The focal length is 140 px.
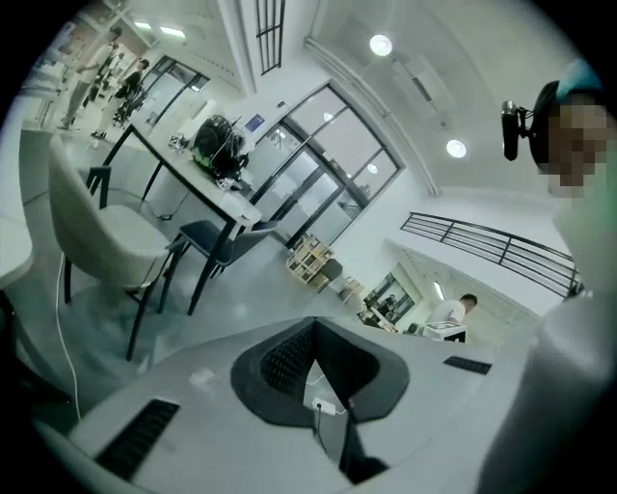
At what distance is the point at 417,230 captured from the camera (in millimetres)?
3789

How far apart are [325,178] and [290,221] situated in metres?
1.563

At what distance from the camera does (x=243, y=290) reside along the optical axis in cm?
141.9

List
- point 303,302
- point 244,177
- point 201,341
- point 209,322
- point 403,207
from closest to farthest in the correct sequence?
1. point 201,341
2. point 209,322
3. point 303,302
4. point 244,177
5. point 403,207

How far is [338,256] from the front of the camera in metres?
4.373

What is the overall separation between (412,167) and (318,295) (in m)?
4.898

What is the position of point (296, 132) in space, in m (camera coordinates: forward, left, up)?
(3.344, 0.411, 3.088)

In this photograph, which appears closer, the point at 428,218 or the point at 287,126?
the point at 287,126

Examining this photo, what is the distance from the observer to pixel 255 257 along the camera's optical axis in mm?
2289

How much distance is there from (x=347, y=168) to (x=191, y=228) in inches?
165.99

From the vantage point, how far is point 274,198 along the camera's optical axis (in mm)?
3815

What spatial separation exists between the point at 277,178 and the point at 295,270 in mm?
2501

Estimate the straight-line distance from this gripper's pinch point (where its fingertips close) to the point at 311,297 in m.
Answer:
2.737

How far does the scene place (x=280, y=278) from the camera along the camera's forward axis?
2.339 metres

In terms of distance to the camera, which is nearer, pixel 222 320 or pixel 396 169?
pixel 222 320

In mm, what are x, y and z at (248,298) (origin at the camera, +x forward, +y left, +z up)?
(1379, 646, -525)

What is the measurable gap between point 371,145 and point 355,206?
205.0 centimetres

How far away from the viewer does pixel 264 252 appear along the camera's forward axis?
2728mm

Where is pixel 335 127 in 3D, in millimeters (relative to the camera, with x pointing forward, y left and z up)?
(3473, -663, 3409)

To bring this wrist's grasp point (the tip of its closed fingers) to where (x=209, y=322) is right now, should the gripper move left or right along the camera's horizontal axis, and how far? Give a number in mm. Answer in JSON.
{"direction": "left", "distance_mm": 727}

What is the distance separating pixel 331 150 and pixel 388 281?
17.125 ft

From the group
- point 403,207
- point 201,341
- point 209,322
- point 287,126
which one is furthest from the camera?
point 403,207

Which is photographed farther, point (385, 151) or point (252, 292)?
point (385, 151)

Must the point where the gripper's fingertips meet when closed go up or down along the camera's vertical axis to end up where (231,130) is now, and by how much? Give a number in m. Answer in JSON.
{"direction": "up", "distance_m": 0.820}

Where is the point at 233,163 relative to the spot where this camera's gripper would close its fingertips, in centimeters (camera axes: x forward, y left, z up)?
(76.8, 55.6, 64.3)

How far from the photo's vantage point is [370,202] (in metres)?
4.306

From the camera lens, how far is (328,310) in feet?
9.022
